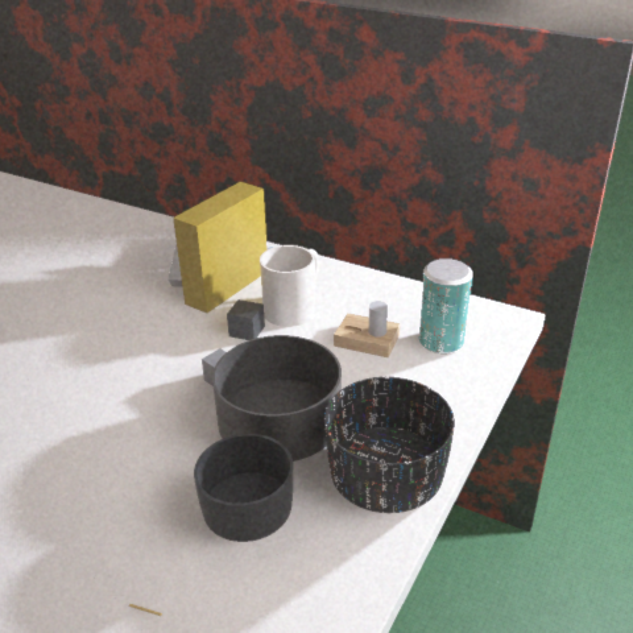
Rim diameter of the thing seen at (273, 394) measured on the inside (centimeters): 15.0 cm
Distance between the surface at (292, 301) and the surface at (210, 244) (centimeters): 14.6 cm
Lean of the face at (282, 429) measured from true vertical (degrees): 0°
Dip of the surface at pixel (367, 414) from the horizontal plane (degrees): 85°
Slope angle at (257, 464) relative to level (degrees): 85°
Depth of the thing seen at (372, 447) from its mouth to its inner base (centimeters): 7.5 cm
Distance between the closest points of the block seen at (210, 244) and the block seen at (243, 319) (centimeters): 5.5 cm
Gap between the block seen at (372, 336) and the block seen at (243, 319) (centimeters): 11.2 cm
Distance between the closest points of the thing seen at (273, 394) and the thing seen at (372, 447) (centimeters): 0.8 cm
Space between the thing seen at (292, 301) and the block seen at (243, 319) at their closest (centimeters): 1.2 cm
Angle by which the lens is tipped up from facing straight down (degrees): 56°
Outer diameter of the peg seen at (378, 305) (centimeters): 2.7 cm
